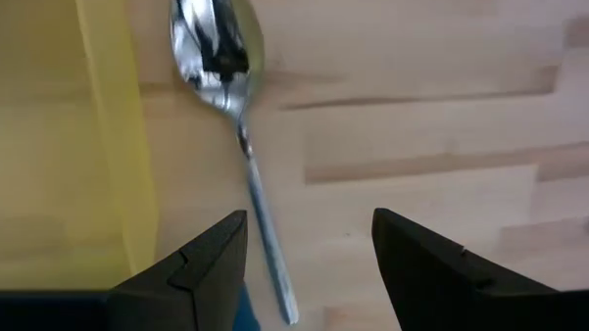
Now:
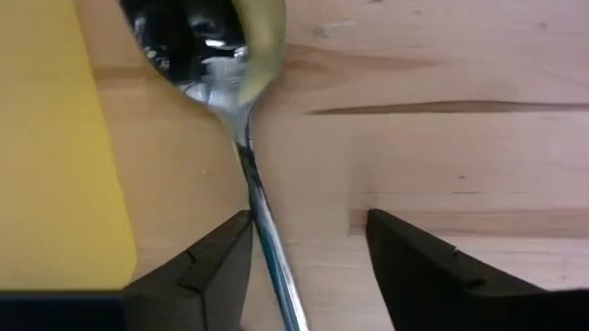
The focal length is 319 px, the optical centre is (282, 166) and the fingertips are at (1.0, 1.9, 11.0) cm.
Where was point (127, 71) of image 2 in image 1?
[162, 86]
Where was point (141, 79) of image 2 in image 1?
[172, 91]
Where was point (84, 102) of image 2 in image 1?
[132, 108]
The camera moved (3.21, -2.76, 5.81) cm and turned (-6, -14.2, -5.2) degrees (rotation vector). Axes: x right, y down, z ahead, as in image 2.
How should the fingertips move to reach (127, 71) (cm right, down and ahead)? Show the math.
Match in image 1: (162, 86)
Lens distortion: small
Without the rotation = (162, 86) rotated by (6, 14.2, 5.2) degrees = (253, 48)
Disparity in x = 253 - 127 = 126 px
Pixels from centre = 253 - 282 = -29 px
Depth = (focal length * move right - pixels from centre * move ahead) / disparity = (319 * 3.21 - (-29) * 5.81) / 126 = (1023.99 - (-168.49)) / 126 = 1192.48 / 126 = 9.5 cm
Right of the camera = (x - centre x) * depth / focal length = (127 - 282) * 9.5 / 319 = -4.6 cm
Down from the camera = (y - centre y) * depth / focal length = (71 - 166) * 9.5 / 319 = -2.8 cm
Offset = (right, down, depth) - fingertips = (-4.6, -2.8, 9.5) - (1.0, 1.9, 11.0) = (-5.6, -4.7, -1.5) cm
Between the fingers? no
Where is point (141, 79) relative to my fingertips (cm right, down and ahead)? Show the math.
Match in image 1: (172, 91)
Lens distortion: small
Without the rotation = (172, 91) rotated by (6, 14.2, 5.2) degrees = (261, 53)
Disparity in x = 261 - 141 = 120 px
Pixels from centre = 261 - 282 = -21 px
Depth = (focal length * move right - pixels from centre * move ahead) / disparity = (319 * 3.21 - (-21) * 5.81) / 120 = (1023.99 - (-122.01)) / 120 = 1146 / 120 = 9.6 cm
Right of the camera = (x - centre x) * depth / focal length = (141 - 282) * 9.6 / 319 = -4.2 cm
Down from the camera = (y - centre y) * depth / focal length = (79 - 166) * 9.6 / 319 = -2.6 cm
Offset = (right, down, depth) - fingertips = (-4.2, -2.6, 9.6) - (1.0, 1.9, 11.0) = (-5.2, -4.5, -1.4) cm
Between the fingers? no
